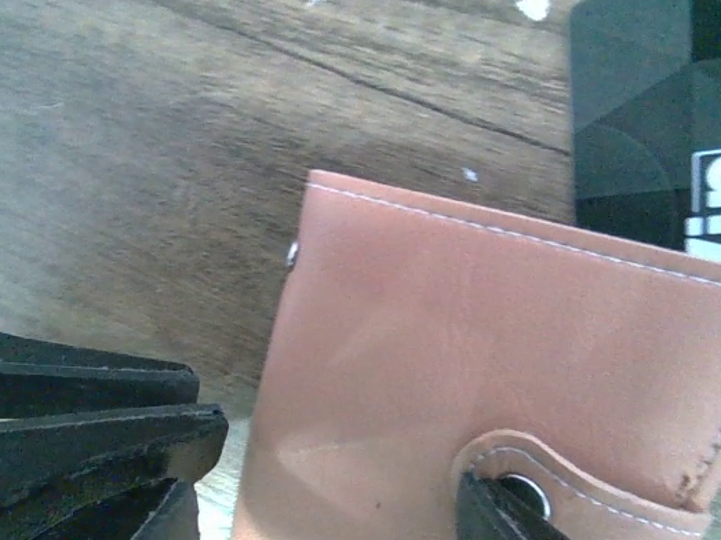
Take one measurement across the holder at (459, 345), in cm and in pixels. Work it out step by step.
True size ≈ 7.7 cm
Opposite edges: (256, 405), (709, 507)
Size in the image = √((709 − 256)² + (507 − 405)²) = 464 px
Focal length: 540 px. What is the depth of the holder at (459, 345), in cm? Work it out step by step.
Depth = focal length × true size / size in the image = 540 × 7.7 / 464 = 9.0 cm
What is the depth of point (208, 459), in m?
0.105
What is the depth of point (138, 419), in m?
0.088
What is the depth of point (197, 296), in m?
0.118
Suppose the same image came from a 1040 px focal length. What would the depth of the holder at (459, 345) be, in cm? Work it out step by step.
Depth = focal length × true size / size in the image = 1040 × 7.7 / 464 = 17.3 cm
